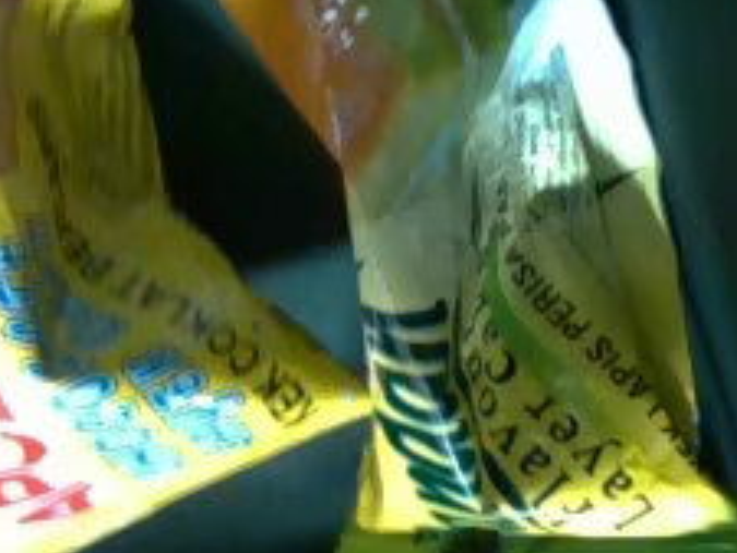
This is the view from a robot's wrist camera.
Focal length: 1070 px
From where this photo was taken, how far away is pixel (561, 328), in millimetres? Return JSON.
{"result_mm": 123}
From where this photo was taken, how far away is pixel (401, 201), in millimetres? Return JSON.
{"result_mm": 105}
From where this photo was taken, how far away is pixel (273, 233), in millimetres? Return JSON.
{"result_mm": 145}
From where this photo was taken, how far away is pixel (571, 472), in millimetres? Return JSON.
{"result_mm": 119}
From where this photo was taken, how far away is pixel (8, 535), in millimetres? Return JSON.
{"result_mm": 127}
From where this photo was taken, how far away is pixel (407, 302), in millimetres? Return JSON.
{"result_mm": 108}
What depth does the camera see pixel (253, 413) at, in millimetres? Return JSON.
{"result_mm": 124}
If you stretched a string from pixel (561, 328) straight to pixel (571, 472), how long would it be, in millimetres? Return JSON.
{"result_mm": 16}
